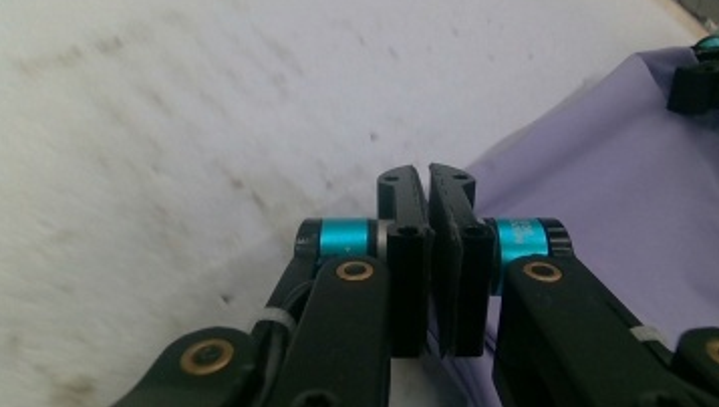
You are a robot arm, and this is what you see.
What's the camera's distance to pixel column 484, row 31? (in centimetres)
20.3 centimetres
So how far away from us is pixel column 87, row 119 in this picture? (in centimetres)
11.3 centimetres
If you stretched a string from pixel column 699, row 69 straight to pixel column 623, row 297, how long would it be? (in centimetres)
12.5 centimetres
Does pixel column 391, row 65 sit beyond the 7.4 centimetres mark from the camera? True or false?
true
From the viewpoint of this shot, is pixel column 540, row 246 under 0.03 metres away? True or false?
false
